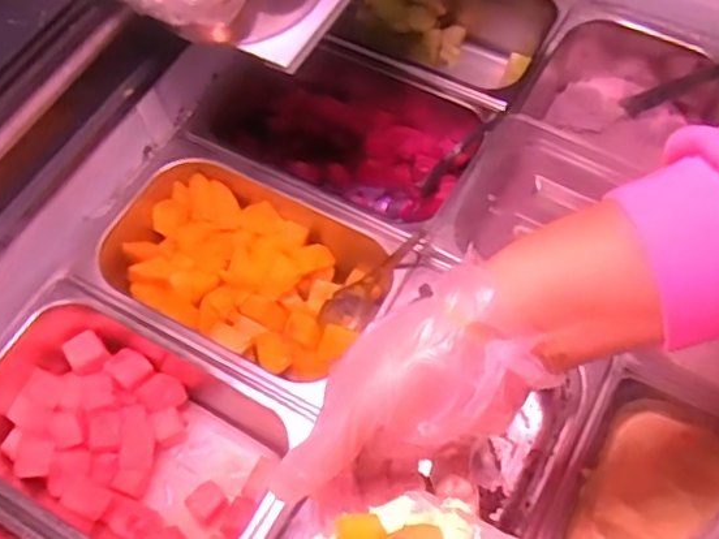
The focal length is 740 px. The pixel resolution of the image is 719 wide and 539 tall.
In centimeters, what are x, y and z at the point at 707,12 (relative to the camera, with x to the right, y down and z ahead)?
(33.4, -24.7, 69.0)

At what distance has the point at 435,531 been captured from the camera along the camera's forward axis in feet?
1.033

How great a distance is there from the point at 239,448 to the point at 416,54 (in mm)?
438

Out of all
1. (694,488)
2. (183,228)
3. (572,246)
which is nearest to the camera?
(572,246)

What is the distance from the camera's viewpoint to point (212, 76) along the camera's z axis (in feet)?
2.383

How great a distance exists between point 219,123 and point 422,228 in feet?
0.713

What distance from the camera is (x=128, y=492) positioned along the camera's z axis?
60.5 centimetres

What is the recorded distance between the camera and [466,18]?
0.809 meters

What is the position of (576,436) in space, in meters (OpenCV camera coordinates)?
(0.155, 0.120, 0.519)

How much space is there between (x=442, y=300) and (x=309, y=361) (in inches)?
13.64

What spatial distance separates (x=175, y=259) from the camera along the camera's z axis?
26.44 inches

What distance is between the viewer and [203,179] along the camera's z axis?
26.76 inches

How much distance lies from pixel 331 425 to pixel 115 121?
422mm

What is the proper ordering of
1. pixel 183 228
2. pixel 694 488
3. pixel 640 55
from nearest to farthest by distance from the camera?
pixel 694 488 < pixel 183 228 < pixel 640 55

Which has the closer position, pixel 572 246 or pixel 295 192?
pixel 572 246

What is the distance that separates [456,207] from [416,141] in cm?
13.3

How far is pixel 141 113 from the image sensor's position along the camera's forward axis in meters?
0.667

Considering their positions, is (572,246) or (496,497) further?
(496,497)

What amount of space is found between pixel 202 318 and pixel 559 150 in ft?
1.134

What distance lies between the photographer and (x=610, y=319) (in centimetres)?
31.8

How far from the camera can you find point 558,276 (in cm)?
31.4

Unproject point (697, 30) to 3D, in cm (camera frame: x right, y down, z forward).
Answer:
(33.5, -23.7, 71.3)

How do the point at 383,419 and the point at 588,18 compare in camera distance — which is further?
the point at 588,18
